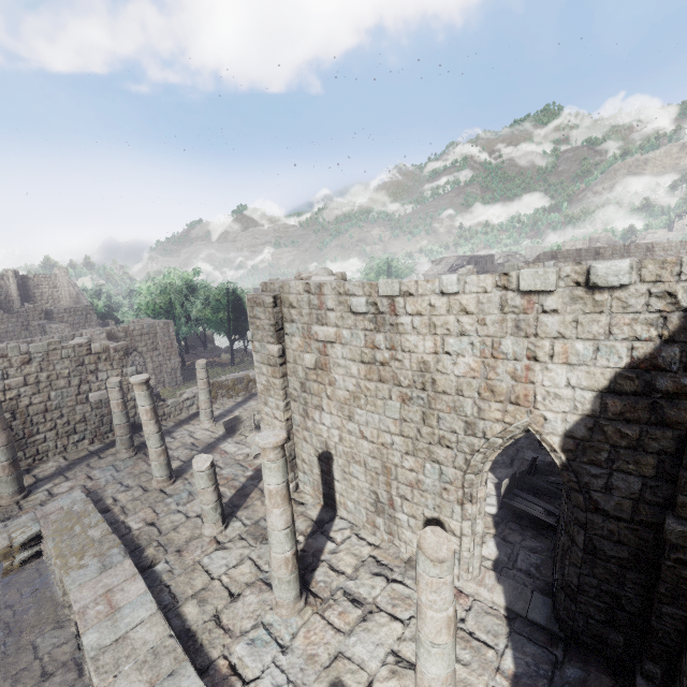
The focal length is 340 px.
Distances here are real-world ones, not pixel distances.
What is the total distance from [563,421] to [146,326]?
29.7 m

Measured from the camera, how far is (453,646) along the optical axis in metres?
4.70

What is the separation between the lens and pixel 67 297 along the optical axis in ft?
149

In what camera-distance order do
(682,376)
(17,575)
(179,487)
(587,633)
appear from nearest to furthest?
(682,376) < (587,633) < (17,575) < (179,487)

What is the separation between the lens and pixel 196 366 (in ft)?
53.3

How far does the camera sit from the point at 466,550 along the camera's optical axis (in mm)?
7559

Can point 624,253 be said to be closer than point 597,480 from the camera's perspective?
No

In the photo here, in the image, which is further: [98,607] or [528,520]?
[528,520]

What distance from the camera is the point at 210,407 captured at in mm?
16828

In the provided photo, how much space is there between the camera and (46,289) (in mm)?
45406

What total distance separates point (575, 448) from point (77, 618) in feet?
33.5

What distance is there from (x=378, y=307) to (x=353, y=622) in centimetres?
667

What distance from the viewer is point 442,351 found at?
713cm

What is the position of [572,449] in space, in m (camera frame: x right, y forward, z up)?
(3.89, 5.84, -1.80)

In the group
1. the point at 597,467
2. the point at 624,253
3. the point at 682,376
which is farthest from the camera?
the point at 624,253

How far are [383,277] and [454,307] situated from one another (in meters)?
67.9

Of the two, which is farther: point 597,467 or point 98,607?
point 98,607

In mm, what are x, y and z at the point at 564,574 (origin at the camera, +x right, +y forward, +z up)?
(4117, 6410, -4317)

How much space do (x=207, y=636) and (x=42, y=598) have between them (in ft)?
15.3

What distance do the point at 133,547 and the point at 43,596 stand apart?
1941 mm

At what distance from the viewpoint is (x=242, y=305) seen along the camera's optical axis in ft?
117

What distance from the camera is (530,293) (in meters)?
5.87

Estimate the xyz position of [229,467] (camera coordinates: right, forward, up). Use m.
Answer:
(-4.34, 13.05, -4.71)
